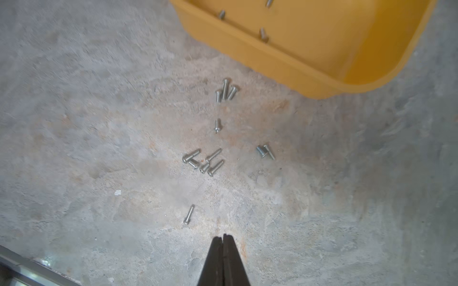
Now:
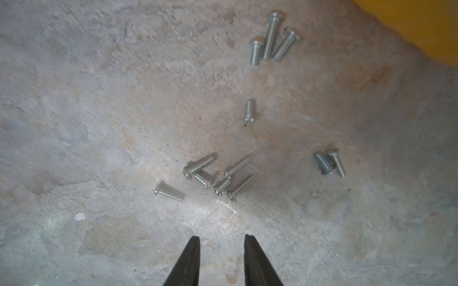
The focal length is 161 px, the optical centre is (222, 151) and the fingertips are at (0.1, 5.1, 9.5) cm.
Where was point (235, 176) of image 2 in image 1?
[212, 162]
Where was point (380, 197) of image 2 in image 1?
[300, 172]
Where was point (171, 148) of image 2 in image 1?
[175, 147]
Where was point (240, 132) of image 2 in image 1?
[213, 137]
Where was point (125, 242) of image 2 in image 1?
[144, 210]
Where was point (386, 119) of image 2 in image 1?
[292, 126]
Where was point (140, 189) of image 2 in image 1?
[156, 172]
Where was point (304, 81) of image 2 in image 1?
[245, 109]
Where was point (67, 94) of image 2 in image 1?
[122, 120]
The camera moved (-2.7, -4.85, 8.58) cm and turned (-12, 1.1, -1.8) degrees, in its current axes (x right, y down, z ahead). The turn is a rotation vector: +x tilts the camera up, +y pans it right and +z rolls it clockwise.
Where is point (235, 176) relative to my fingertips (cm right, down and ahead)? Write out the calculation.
In image 1: (212, 162)
Lens distortion: small
With the camera's turn undone = (212, 162) rotated by (12, -1.1, 1.8) degrees = (209, 128)
Parallax in y = 128 − 176 = -48 px
Pixels from centre = 128 − 151 = -23 px
Depth = (focal length × move down − pixels from centre × move ahead) ÷ parallax = (161 × (-4.85) − (-23) × 8.58) ÷ (-48) = (-780.85 − (-197.34)) ÷ (-48) = -583.51 ÷ (-48) = 12.2 cm
Right of the camera = (x − centre x) × depth ÷ focal length = (235 − 222) × 12.2 ÷ 161 = 1.0 cm
Down from the camera = (y − centre y) × depth ÷ focal length = (176 − 151) × 12.2 ÷ 161 = 1.9 cm
From the fingertips = (right, down, depth) − fingertips = (1.0, 1.9, 12.2) − (0.1, 5.1, 9.5) = (0.9, -3.2, 2.7) cm
Between the fingers? no
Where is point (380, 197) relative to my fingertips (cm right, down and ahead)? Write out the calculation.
In image 1: (300, 172)
Lens distortion: small
With the camera's turn undone = (300, 172) rotated by (12, -1.1, 1.8) degrees = (296, 140)
Parallax in x = 296 − 380 = -84 px
Pixels from centre = 296 − 222 = 74 px
Depth = (focal length × move right − pixels from centre × move ahead) ÷ parallax = (161 × (-2.7) − 74 × 8.58) ÷ (-84) = (-434.7 − 634.92) ÷ (-84) = -1069.62 ÷ (-84) = 12.7 cm
Right of the camera ≈ 12.6 cm
Down from the camera ≈ 3.4 cm
From the fingertips = (right, down, depth) − fingertips = (12.6, 3.4, 12.7) − (0.1, 5.1, 9.5) = (12.5, -1.7, 3.2) cm
Between the fingers? no
